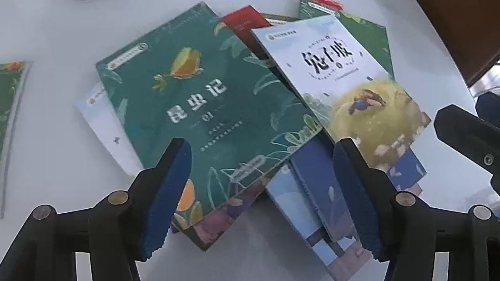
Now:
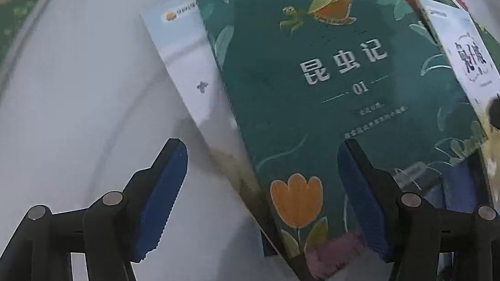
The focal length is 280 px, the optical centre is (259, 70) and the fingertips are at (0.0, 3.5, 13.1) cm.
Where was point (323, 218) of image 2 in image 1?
[197, 202]
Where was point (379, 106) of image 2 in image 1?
[222, 125]
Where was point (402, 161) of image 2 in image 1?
[245, 157]
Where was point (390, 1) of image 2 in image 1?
[229, 44]
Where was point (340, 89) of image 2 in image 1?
[194, 121]
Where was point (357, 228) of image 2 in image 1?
[224, 206]
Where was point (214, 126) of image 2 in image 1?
[127, 162]
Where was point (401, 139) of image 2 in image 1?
[242, 142]
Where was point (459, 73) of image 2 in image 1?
[299, 79]
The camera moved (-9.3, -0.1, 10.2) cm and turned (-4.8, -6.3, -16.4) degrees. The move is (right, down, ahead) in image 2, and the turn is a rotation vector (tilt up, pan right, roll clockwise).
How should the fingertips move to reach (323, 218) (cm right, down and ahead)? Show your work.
Match in image 1: (197, 202)
Lens distortion: too large to triangulate
Depth ≈ 13.7 cm
Right of the camera ≈ 3.5 cm
Down from the camera ≈ 8.1 cm
From the fingertips = (right, down, depth) - fingertips = (3.5, 8.1, 13.7) - (0.0, 3.5, 13.1) = (3.5, 4.6, 0.6) cm
Between the fingers? no
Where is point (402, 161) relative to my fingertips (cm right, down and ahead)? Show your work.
Match in image 1: (245, 157)
Lens distortion: too large to triangulate
Depth ≈ 15.0 cm
Right of the camera ≈ 8.8 cm
Down from the camera ≈ 5.6 cm
From the fingertips = (right, down, depth) - fingertips = (8.8, 5.6, 15.0) - (0.0, 3.5, 13.1) = (8.8, 2.1, 1.9) cm
Between the fingers? no
